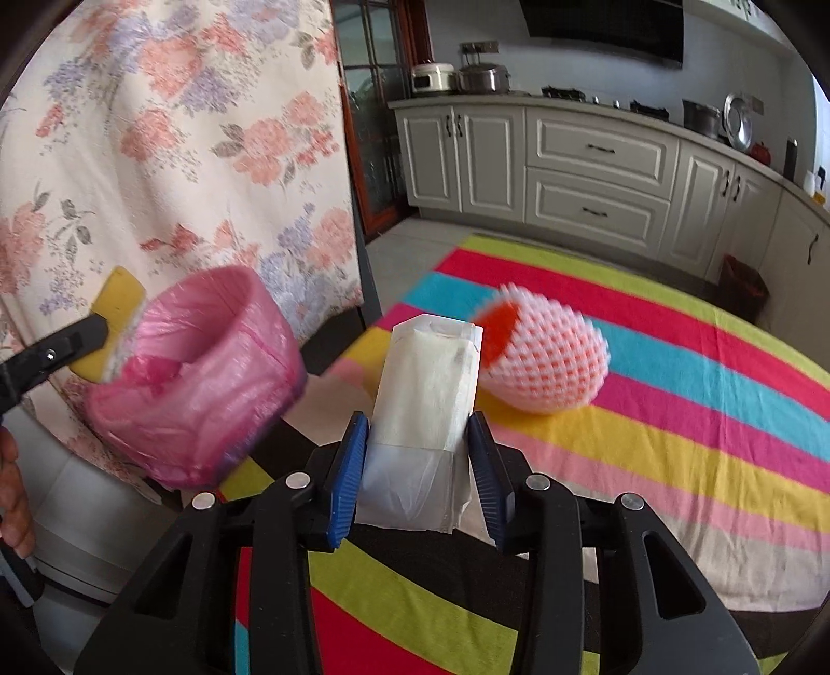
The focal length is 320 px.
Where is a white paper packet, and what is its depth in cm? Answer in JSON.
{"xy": [416, 474], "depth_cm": 10.3}
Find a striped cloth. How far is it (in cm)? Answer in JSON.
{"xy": [442, 610], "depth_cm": 13.9}
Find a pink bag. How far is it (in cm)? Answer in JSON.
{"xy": [214, 366], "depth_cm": 20.3}
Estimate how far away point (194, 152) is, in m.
0.298
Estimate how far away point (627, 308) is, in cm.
29.4
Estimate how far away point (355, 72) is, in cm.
138.4
